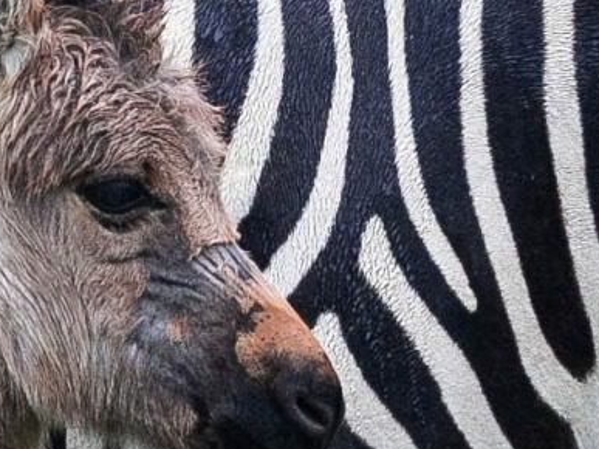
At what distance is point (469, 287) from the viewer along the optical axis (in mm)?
7741

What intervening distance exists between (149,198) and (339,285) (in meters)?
1.22

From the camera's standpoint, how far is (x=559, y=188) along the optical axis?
25.7 feet

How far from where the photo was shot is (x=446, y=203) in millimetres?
7777

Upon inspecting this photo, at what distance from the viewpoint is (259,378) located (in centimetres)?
637

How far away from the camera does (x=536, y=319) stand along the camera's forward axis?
779 centimetres

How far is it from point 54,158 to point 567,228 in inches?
66.3

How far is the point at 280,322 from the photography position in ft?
21.2

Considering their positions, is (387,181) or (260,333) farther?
(387,181)

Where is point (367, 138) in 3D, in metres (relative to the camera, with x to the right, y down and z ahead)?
(0.14, -0.17, 7.80)

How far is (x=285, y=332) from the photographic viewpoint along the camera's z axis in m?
6.43

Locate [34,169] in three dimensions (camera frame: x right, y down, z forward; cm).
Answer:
(-43, -9, 647)

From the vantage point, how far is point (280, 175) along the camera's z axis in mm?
7725

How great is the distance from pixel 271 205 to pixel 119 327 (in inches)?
47.5

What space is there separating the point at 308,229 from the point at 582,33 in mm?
727

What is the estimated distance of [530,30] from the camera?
7950 millimetres

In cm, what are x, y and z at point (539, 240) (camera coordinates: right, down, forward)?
(48, 3, 784)

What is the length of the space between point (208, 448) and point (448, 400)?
113 cm

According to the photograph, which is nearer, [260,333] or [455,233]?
[260,333]

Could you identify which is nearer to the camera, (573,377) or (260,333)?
(260,333)

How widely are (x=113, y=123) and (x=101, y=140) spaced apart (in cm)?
4
